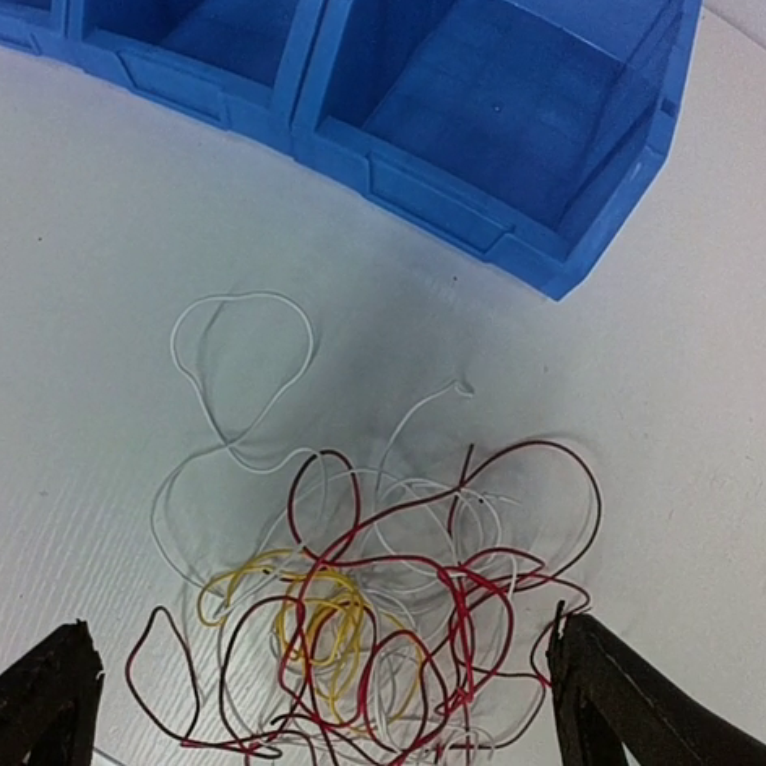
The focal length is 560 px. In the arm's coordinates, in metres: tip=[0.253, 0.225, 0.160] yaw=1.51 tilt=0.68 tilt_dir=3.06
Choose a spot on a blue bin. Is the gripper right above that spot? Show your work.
Blue bin: pixel (502, 116)
Going straight down, the gripper lands at: (318, 570)
Offset right in the image ≈ 0.116 m
Offset up in the image ≈ 0.253 m
Image right, in the arm's axes = (cos(yaw), sin(yaw)) = (cos(1.51), sin(1.51)) = (0.061, 0.998)
Image up, in the arm's axes = (-sin(yaw), cos(yaw)) = (-0.998, 0.061)
Move = offset right * image right + offset up * image up = 0.116 * (0.061, 0.998) + 0.253 * (-0.998, 0.061) = (-0.245, 0.131) m
Target = tip + move = (0.253, 0.225) + (-0.245, 0.131) = (0.008, 0.356) m
Distance to move = sqrt((-0.245)^2 + 0.131^2) = 0.278 m
Lined up (within 0.02 m)? 0.278 >= 0.02, so no
